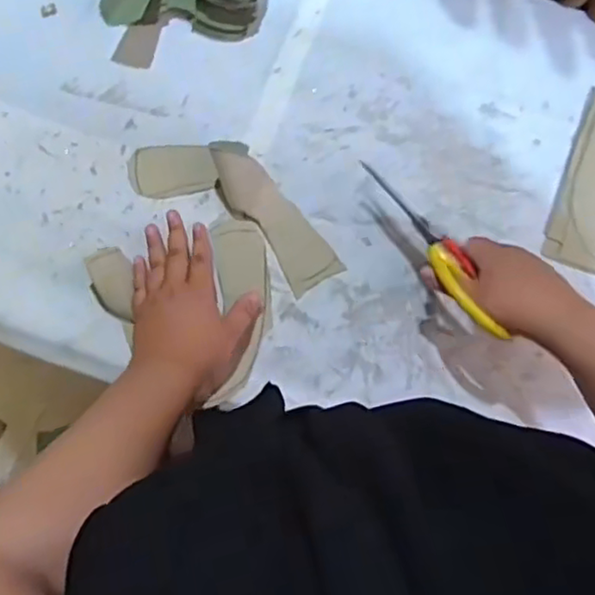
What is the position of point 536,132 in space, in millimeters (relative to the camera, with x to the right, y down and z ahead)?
(259, -183, 705)

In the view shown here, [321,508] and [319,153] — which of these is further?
[319,153]

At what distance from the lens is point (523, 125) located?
704 mm

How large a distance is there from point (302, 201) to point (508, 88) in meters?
0.262

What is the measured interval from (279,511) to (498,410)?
336 millimetres

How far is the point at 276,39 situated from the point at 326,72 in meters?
0.068

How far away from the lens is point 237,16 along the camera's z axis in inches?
27.10

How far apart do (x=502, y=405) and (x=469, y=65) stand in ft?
1.194

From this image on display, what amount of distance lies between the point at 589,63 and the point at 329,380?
45.9 centimetres

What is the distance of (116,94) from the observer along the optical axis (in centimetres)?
68.2

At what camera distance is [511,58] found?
71.4 centimetres

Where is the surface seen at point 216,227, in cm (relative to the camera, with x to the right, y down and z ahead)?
(-8.3, -7.4, 66.4)

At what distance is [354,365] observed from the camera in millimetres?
655

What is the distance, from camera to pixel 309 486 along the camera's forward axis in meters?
0.390

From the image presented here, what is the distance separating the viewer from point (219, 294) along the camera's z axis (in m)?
0.657

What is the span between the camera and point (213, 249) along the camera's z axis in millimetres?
659

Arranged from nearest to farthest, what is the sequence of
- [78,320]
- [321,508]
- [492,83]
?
[321,508] < [78,320] < [492,83]

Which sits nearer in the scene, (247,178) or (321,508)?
(321,508)

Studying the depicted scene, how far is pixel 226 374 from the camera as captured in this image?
2.045 feet

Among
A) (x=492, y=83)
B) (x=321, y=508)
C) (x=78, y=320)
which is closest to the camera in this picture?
(x=321, y=508)

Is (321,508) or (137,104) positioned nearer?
(321,508)

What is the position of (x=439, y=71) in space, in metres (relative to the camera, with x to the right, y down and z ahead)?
(0.159, -0.255, 0.712)

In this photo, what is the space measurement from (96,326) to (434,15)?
0.503m
